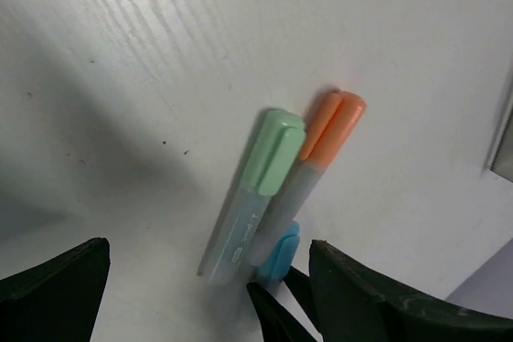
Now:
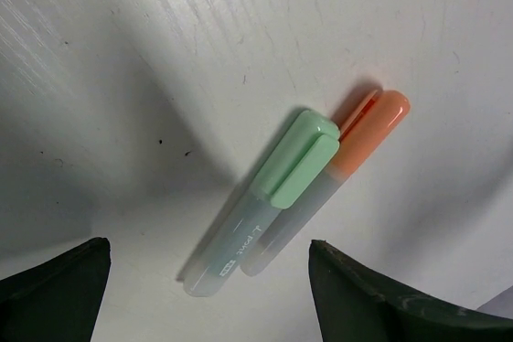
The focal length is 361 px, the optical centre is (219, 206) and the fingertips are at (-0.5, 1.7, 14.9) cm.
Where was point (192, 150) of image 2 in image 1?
[190, 149]
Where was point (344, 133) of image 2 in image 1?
[314, 128]
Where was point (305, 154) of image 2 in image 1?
[278, 147]
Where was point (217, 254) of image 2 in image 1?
[225, 245]
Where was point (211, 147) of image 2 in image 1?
[205, 146]
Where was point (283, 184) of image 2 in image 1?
[266, 174]
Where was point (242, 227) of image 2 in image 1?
[241, 217]
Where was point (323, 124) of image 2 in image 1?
[287, 119]
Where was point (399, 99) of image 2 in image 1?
[355, 99]
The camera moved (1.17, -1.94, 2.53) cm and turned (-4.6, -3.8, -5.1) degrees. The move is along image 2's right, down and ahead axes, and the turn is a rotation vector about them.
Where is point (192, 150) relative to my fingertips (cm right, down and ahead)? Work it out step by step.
Match in image 1: (190, 149)
Lens distortion: small
Without the rotation = (190, 149) rotated by (4.6, 3.8, 5.1) degrees = (220, 118)
Shift in y = 118 − 150 = -32 px
Pixels from centre = 118 − 206 = -88 px
Depth = (focal length × move down − pixels from centre × move ahead) / shift = (361 × (-1.94) − (-88) × 2.53) / (-32) = (-700.34 − (-222.64)) / (-32) = -477.7 / (-32) = 14.9 cm
Right of the camera = (x − centre x) × depth / focal length = (192 − 219) × 14.9 / 361 = -1.1 cm
Down from the camera = (y − centre y) × depth / focal length = (150 − 206) × 14.9 / 361 = -2.3 cm
Offset = (right, down, depth) − fingertips = (-1.1, -2.3, 14.9) − (-0.5, 1.7, 14.9) = (-0.6, -4.0, 0.0) cm
If I closed now, would that point be between the fingertips? no
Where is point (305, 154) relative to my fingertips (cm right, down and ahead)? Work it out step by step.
Match in image 1: (278, 147)
Lens distortion: small
Without the rotation = (278, 147) rotated by (4.6, 3.8, 5.1) degrees = (311, 123)
Shift in y = 123 − 154 = -31 px
Pixels from centre = 123 − 206 = -83 px
Depth = (focal length × move down − pixels from centre × move ahead) / shift = (361 × (-1.94) − (-83) × 2.53) / (-31) = (-700.34 − (-209.99)) / (-31) = -490.35 / (-31) = 15.8 cm
Right of the camera = (x − centre x) × depth / focal length = (305 − 219) × 15.8 / 361 = 3.8 cm
Down from the camera = (y − centre y) × depth / focal length = (154 − 206) × 15.8 / 361 = -2.3 cm
Offset = (right, down, depth) − fingertips = (3.8, -2.3, 15.8) − (-0.5, 1.7, 14.9) = (4.3, -4.0, 0.9) cm
If I closed now, would that point be between the fingertips? no
